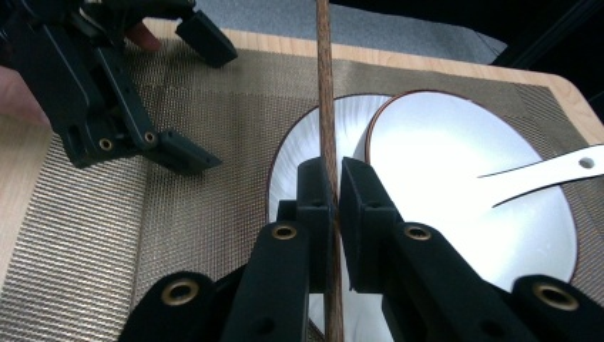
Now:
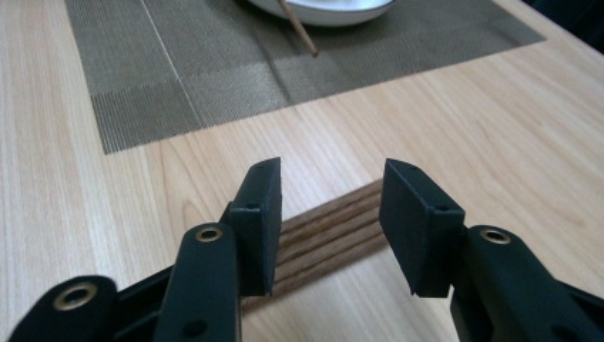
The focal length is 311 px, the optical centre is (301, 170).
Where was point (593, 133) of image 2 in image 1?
out of view
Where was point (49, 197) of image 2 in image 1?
out of view
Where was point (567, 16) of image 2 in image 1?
out of view
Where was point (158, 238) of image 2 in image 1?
out of view
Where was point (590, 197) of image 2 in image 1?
out of view
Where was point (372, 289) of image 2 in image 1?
out of view
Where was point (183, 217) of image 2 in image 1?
out of view
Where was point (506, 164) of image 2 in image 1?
out of view
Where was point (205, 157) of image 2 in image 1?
out of view
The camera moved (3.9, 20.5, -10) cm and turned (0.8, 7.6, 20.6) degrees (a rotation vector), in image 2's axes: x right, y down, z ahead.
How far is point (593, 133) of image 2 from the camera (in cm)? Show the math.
In image 1: out of view, so can't triangulate
Depth ~ 26.5 cm
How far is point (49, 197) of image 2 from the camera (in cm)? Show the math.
In image 1: out of view, so can't triangulate
Depth ~ 15.6 cm
